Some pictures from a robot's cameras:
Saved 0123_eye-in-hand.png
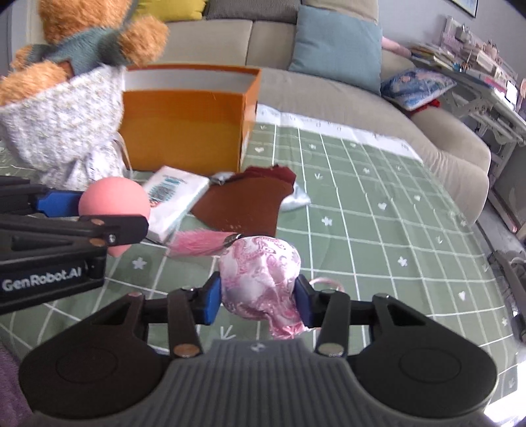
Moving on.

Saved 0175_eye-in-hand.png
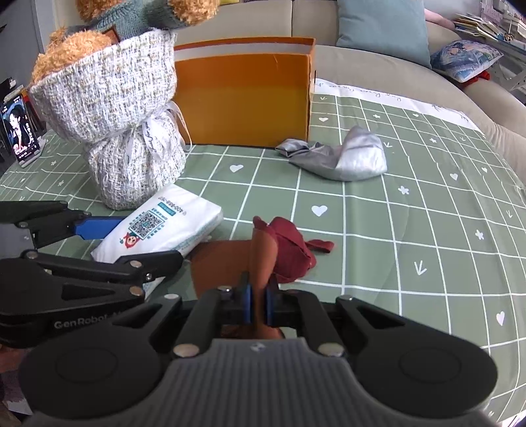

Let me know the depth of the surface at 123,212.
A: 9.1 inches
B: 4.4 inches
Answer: A
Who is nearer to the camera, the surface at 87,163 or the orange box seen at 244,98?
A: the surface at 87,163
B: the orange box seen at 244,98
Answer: A
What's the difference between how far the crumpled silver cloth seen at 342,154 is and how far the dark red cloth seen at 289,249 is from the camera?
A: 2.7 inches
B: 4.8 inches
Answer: A
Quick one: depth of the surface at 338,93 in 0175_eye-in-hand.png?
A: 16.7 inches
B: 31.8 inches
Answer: A
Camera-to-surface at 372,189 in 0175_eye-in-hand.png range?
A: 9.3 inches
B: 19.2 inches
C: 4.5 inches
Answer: A
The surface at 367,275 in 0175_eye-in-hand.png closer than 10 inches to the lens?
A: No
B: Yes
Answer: B
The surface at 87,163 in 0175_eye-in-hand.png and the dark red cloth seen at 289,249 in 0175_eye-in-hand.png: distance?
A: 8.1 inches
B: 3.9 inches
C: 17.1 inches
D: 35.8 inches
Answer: A
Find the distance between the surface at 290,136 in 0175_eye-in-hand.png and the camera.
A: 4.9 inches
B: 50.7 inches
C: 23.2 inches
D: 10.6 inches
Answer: D
